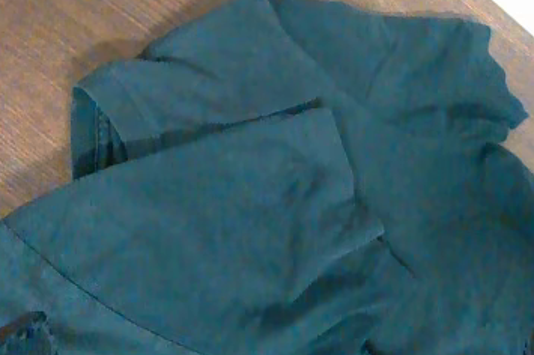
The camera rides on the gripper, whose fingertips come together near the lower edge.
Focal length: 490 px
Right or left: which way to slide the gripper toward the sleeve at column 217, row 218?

left

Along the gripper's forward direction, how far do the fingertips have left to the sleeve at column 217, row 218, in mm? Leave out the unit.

211

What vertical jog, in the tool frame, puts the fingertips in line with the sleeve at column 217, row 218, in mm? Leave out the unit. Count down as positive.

107

